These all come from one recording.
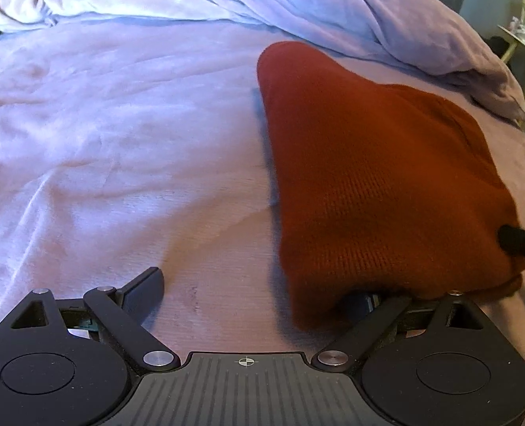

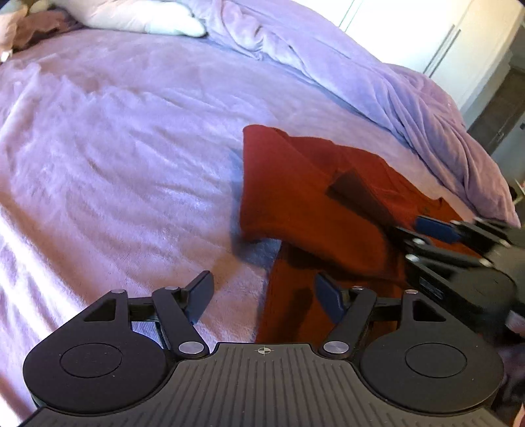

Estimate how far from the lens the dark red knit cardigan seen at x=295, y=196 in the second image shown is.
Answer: 19.5 centimetres.
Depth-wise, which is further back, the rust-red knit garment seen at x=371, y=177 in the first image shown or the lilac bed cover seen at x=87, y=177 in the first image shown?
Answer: The lilac bed cover.
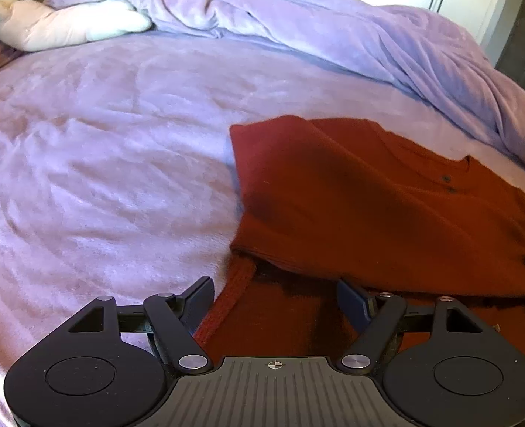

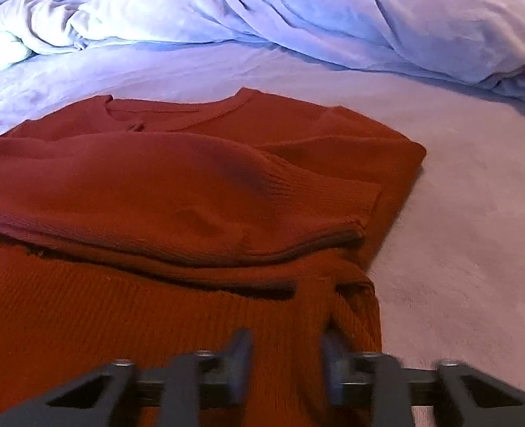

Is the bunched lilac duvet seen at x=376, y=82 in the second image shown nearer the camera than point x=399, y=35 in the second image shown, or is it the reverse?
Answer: The bunched lilac duvet seen at x=376, y=82 in the second image shown.
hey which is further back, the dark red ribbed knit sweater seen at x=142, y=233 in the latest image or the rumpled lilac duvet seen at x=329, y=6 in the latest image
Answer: The rumpled lilac duvet.
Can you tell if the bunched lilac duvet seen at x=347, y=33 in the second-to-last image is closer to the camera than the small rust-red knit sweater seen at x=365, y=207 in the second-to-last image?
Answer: No.
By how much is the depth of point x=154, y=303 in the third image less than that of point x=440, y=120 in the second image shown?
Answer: 41.9 centimetres.
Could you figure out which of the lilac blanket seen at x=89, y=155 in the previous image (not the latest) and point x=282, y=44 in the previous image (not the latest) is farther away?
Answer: Point x=282, y=44 in the previous image (not the latest).
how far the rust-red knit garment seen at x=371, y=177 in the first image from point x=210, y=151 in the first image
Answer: 13.6 centimetres.
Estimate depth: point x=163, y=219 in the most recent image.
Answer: 22.2 centimetres.
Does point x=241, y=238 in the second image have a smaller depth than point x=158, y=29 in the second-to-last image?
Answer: Yes.
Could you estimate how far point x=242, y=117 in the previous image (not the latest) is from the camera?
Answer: 29.5 centimetres.
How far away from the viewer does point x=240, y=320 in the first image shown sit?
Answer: 14.4 centimetres.
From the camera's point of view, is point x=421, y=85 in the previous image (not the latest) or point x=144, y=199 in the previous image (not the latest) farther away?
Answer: Point x=421, y=85 in the previous image (not the latest).
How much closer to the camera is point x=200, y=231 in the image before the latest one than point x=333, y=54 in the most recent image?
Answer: 26.6 centimetres.
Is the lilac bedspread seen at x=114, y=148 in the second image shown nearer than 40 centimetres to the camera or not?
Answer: Yes.
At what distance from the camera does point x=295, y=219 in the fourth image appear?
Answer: 21.3 centimetres.
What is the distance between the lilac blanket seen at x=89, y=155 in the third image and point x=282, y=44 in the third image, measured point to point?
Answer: 45.6 centimetres.
